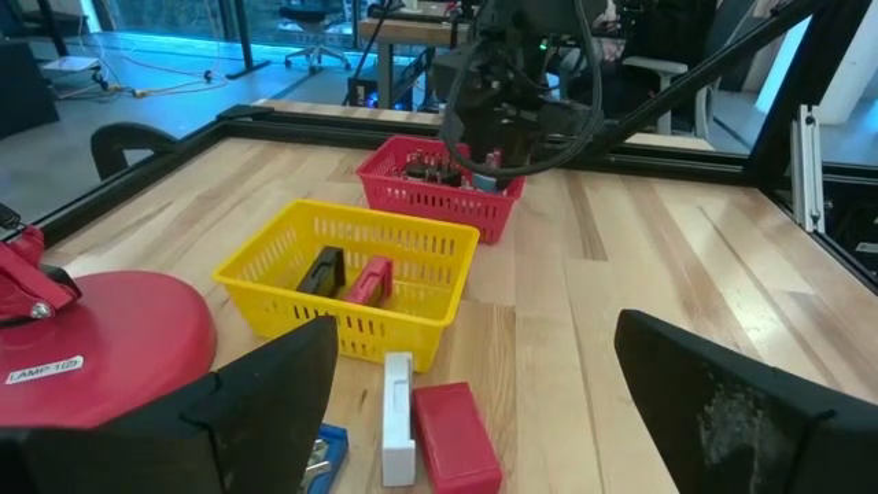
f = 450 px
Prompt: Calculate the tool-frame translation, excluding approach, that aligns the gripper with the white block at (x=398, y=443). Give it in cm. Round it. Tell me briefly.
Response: That's 3 cm to the left and 10 cm down.

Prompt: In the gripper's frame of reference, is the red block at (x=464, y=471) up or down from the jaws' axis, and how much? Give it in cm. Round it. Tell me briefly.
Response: The gripper should go 12 cm down.

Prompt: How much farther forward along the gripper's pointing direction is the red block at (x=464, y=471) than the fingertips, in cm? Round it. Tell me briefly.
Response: The red block at (x=464, y=471): 7 cm.

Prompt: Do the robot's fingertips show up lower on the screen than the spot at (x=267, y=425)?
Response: No.

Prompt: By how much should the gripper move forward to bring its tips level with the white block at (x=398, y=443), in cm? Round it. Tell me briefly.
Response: 7 cm from the fingertips.

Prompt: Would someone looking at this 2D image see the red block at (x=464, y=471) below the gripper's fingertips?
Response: Yes.

